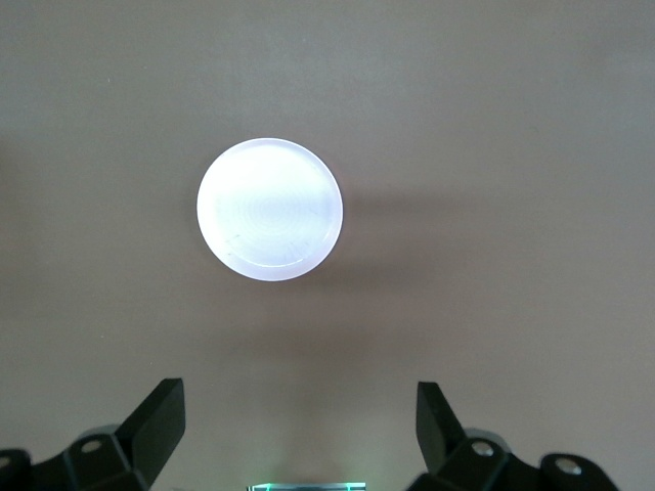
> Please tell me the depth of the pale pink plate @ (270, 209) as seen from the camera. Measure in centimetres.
52.0 centimetres
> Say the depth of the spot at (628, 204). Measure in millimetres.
529 millimetres
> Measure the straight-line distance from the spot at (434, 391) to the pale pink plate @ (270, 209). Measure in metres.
0.412 metres
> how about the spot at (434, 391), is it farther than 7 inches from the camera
no
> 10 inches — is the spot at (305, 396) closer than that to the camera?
no
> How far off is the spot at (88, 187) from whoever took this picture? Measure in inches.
20.0 inches
